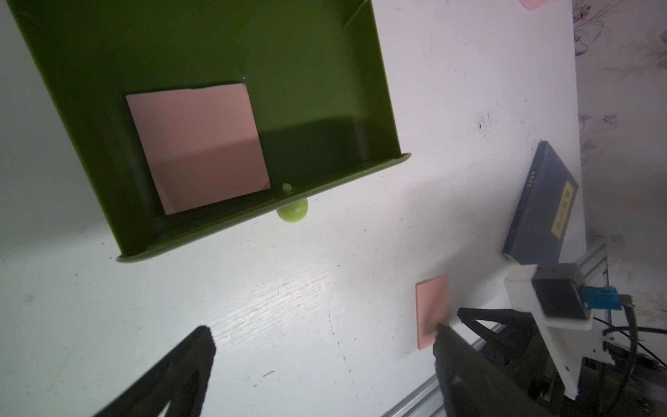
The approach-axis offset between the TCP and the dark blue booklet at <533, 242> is 24.0 cm.
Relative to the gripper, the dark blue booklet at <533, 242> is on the right.
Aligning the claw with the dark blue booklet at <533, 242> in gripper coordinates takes 32.0 cm to the right and 12.6 cm down.
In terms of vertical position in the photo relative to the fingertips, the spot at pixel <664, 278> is further up.
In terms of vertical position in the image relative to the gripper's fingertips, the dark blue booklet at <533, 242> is further up.
